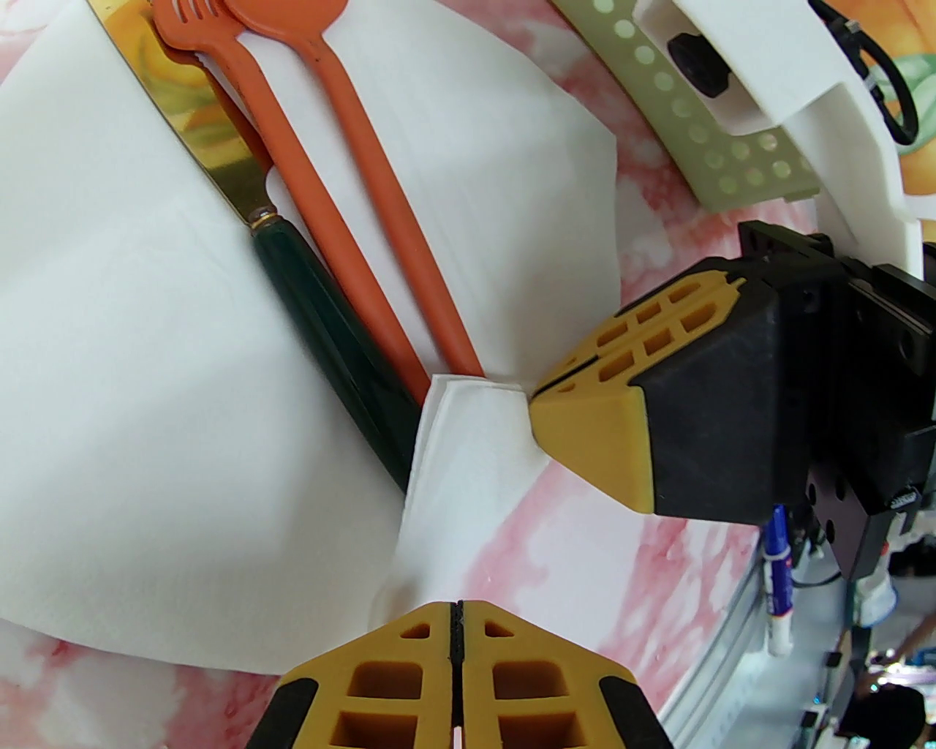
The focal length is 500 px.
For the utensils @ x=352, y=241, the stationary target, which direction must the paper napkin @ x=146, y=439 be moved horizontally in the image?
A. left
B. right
B.
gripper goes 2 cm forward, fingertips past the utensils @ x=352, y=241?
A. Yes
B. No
B.
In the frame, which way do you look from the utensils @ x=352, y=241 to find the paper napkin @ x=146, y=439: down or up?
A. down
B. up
A.
